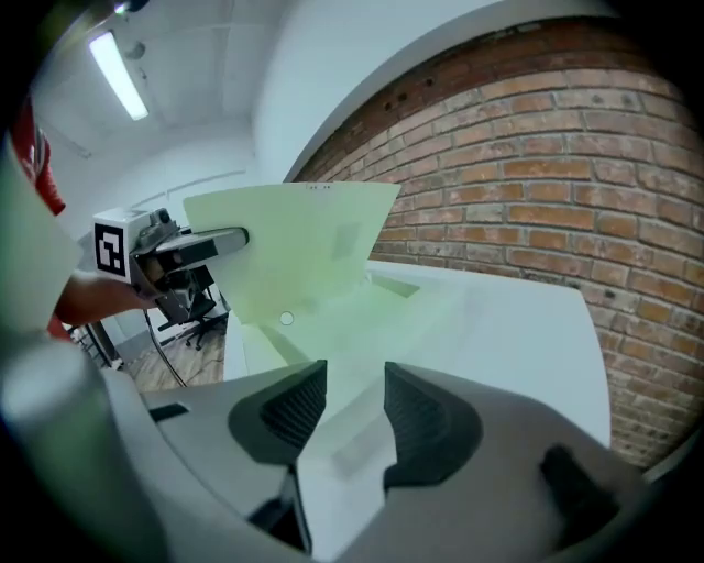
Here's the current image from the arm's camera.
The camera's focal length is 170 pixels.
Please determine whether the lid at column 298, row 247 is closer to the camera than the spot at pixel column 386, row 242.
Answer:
Yes
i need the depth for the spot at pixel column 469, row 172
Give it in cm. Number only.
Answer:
37.8
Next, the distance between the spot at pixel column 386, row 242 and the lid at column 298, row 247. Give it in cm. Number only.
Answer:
61.2
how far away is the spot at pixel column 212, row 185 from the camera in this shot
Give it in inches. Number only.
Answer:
75.8
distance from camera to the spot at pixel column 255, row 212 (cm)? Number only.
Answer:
17.2
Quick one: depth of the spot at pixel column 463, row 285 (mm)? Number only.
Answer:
363
